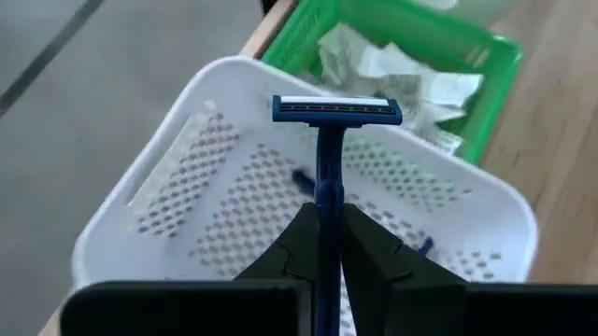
Estimate the distance from the camera to the spot at pixel (x=476, y=244). Measure in centimetres. Leave out the unit. Answer: 17.9
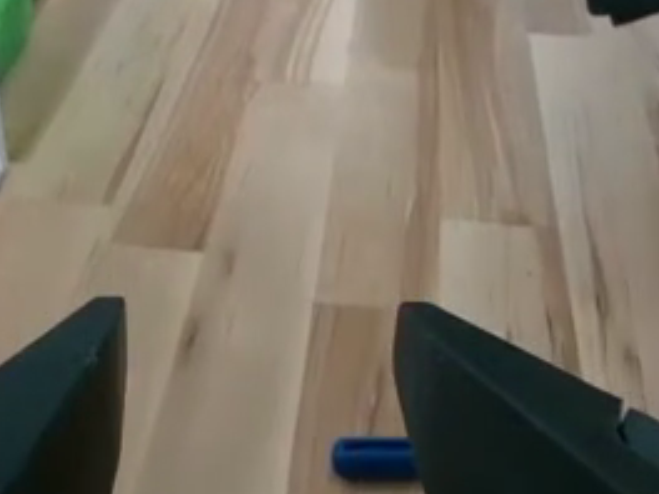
Estimate the distance from the camera to the spot at pixel (x=1, y=148). Measure in centimetres. Leave out the unit. Answer: 32.9
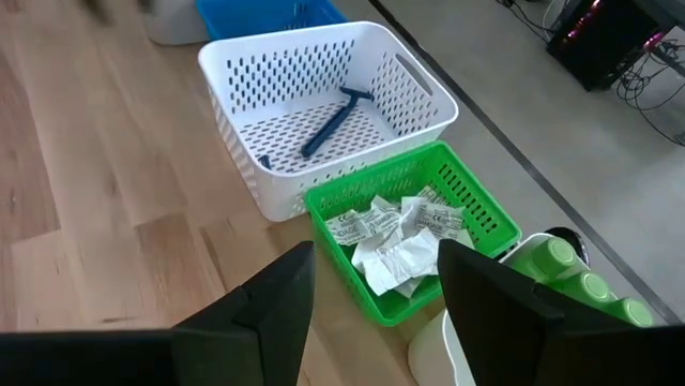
Estimate the distance from the camera to the spot at pixel (x=293, y=258). Measure in centimetres. Leave out the unit. Answer: 8.9
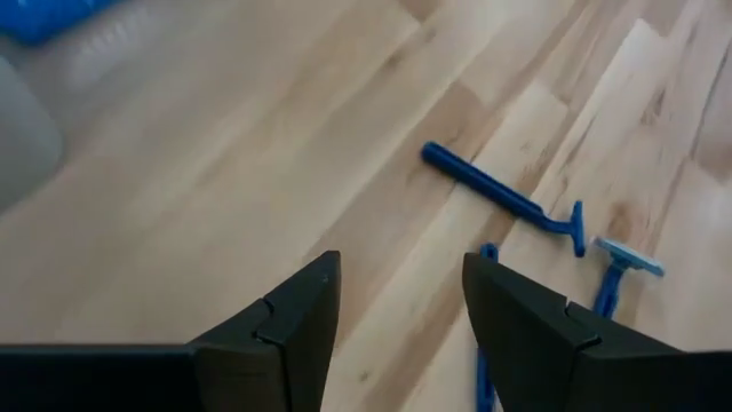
Estimate the distance from the camera to the spot at pixel (x=318, y=389). Measure in centimetres. Leave out the unit. Answer: 8.3
